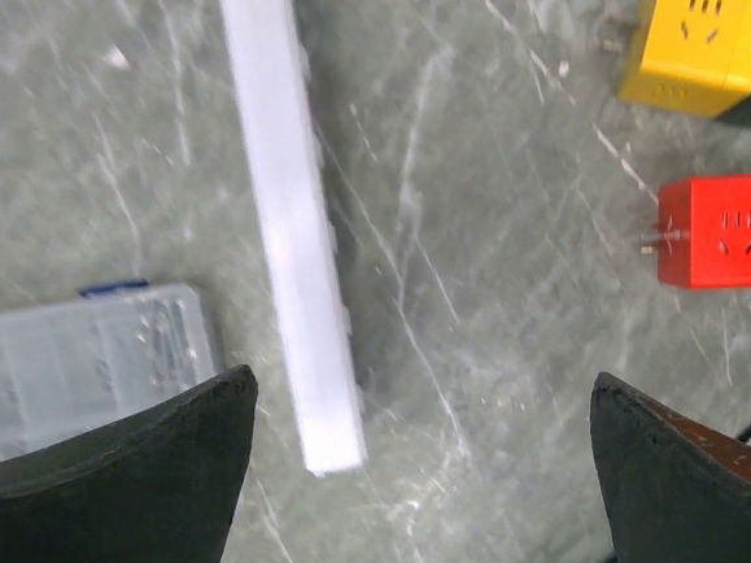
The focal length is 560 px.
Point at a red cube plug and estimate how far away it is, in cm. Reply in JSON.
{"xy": [732, 217], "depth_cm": 29.1}
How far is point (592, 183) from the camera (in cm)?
34.5
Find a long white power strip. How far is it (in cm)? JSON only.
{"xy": [262, 35], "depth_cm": 24.8}
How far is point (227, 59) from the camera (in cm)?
32.1
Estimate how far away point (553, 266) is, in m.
0.350
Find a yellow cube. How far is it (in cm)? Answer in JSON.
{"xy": [701, 38], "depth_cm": 27.8}
